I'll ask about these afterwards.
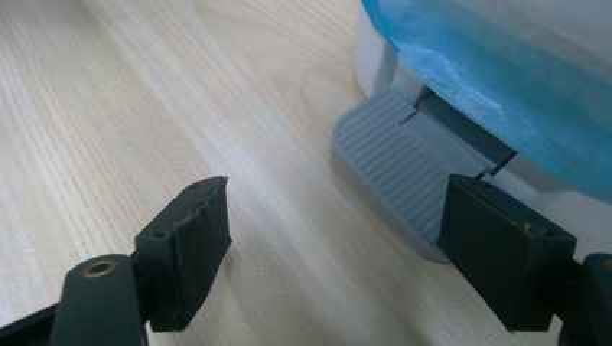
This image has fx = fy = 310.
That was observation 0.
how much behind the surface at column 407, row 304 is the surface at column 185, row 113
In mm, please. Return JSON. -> {"estimate_mm": 39}
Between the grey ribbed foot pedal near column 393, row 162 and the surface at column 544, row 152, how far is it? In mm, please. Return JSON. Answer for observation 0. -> {"estimate_mm": 45}
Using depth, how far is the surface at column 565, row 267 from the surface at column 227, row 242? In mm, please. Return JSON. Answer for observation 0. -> {"estimate_mm": 89}
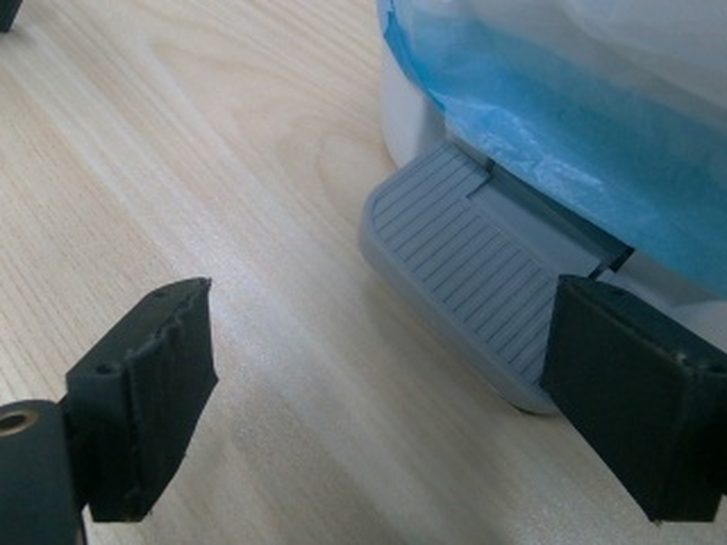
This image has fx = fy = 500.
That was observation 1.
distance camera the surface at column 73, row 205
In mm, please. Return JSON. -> {"estimate_mm": 145}
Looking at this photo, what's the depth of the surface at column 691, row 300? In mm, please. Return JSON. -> {"estimate_mm": 101}
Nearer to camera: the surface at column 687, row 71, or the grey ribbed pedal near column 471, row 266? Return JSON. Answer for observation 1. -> {"estimate": "surface at column 687, row 71"}
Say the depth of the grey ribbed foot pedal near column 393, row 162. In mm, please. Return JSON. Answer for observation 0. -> {"estimate_mm": 116}
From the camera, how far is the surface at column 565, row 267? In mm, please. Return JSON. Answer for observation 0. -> {"estimate_mm": 60}
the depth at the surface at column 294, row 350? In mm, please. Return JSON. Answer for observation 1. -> {"estimate_mm": 125}
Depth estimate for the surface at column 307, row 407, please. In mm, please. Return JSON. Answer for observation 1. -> {"estimate_mm": 117}
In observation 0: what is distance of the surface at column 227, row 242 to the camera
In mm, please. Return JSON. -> {"estimate_mm": 105}
